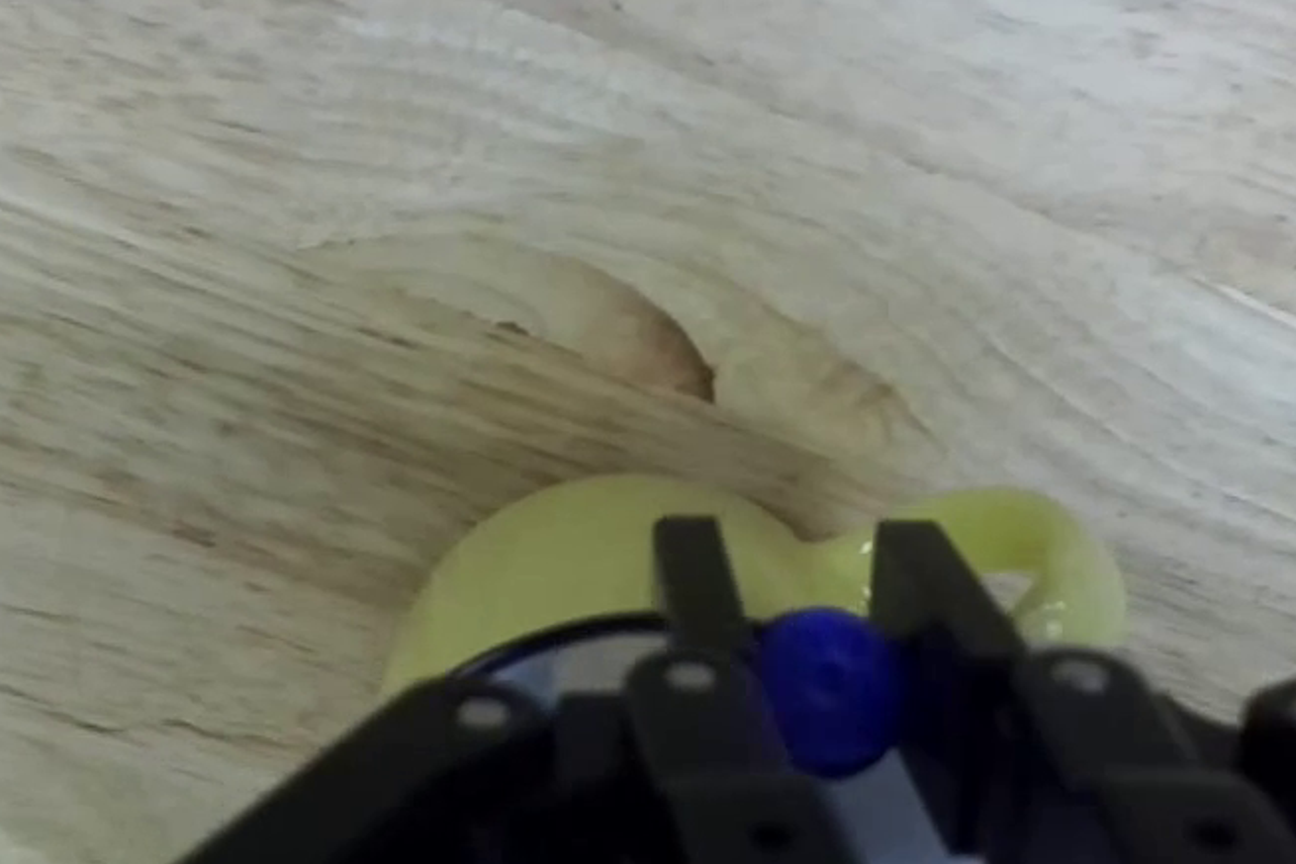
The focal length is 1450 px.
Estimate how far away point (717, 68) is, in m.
0.243
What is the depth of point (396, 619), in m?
0.269
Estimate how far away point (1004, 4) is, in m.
0.241
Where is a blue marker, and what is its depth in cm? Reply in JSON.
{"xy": [833, 694], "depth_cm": 14.8}
